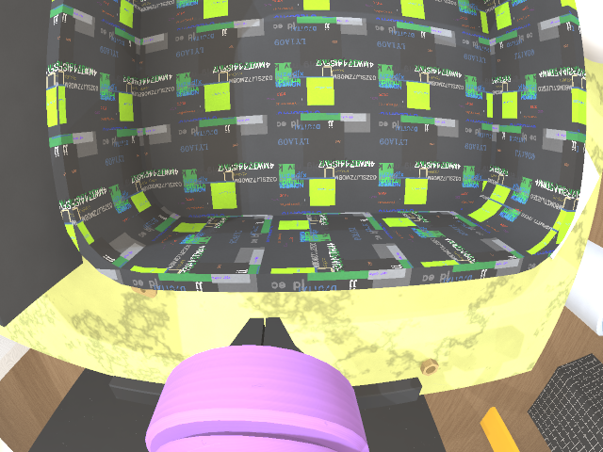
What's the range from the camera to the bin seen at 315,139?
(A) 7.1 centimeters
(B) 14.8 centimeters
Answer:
B
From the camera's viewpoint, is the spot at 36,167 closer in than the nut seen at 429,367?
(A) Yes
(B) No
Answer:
A
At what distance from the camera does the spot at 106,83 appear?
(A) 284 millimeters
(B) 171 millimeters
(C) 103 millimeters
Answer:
C
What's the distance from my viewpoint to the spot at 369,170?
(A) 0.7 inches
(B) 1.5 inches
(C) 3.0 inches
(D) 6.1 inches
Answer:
D
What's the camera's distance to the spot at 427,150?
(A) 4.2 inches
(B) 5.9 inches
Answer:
B
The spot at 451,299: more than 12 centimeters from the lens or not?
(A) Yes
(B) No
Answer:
A
